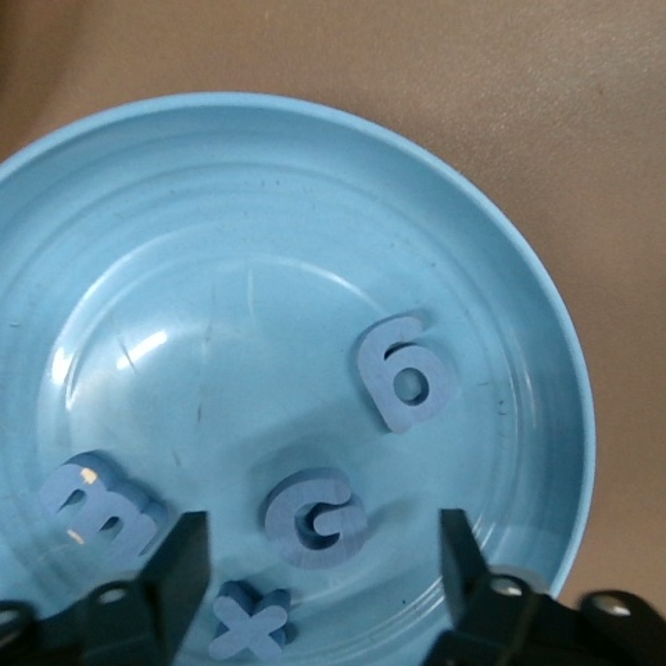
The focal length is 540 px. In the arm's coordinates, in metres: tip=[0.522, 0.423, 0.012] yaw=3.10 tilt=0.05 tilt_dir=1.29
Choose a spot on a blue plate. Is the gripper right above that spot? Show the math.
Blue plate: at (153, 292)
Spot straight below the gripper: (323, 522)
Offset right in the image: about -0.049 m
Offset up in the image: about 0.073 m
Image right, in the arm's axes = (cos(yaw), sin(yaw)) = (cos(3.10), sin(3.10)) = (-0.999, 0.042)
Image up, in the arm's axes = (-sin(yaw), cos(yaw)) = (-0.042, -0.999)
Move = offset right * image right + offset up * image up = -0.049 * (-0.999, 0.042) + 0.073 * (-0.042, -0.999) = (0.046, -0.075) m
Goal = tip + move = (0.522, 0.423) + (0.046, -0.075) = (0.568, 0.348) m
Distance to move = sqrt(0.046^2 + (-0.075)^2) = 0.088 m
Lined up (within 0.02 m)? 0.088 >= 0.02, so no
